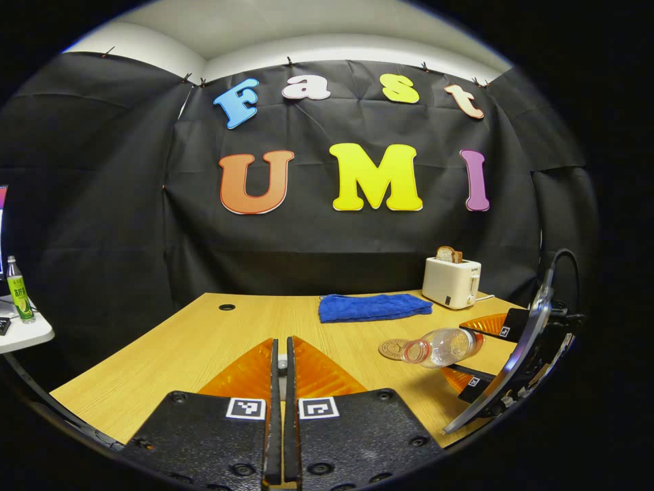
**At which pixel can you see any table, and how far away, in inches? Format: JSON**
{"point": [178, 355], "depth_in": 11.7}

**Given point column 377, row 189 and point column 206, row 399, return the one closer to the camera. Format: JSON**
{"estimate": "point column 206, row 399"}

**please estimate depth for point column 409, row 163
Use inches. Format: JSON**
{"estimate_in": 30.1}

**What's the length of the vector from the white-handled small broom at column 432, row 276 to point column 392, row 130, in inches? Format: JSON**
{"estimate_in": null}

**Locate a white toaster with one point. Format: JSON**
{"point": [451, 281]}

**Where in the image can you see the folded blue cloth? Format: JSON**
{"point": [372, 307]}

